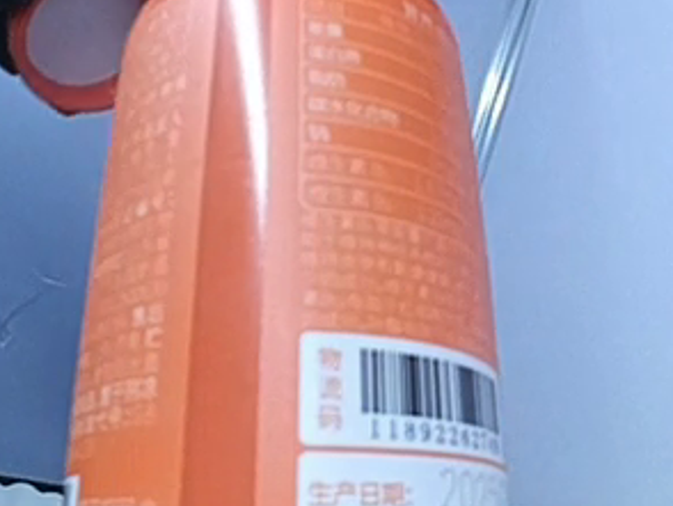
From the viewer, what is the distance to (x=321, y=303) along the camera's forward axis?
2.98 inches

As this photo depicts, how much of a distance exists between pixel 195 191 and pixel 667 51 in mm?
864

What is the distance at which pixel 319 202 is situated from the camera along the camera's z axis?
3.14 inches

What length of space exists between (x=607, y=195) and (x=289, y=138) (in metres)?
0.83

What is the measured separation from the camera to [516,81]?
1.01 meters

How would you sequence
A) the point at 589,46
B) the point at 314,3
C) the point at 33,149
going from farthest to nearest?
the point at 589,46
the point at 33,149
the point at 314,3

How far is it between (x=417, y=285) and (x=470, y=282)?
0.01 meters

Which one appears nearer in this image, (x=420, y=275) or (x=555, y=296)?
(x=420, y=275)

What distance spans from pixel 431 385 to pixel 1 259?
0.77 metres

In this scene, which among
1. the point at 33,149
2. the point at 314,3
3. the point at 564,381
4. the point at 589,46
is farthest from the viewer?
the point at 589,46

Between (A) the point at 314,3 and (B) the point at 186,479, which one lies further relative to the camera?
(A) the point at 314,3

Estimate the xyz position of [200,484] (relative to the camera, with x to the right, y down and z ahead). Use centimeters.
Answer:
(-1.2, 2.1, 6.9)

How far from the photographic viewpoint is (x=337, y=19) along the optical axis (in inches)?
3.53

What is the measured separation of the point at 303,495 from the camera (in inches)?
2.68

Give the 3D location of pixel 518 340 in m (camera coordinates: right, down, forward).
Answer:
(0.216, 0.106, 0.911)

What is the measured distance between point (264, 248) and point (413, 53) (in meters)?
0.03

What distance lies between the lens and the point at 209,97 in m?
0.09

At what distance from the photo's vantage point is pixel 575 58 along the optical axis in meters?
0.94

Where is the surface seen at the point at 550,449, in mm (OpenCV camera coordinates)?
(238, 222, 829)

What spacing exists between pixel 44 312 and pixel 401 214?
0.79 m

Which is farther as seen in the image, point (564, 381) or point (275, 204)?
point (564, 381)

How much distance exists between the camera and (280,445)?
0.07m

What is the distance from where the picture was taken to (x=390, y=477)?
71mm
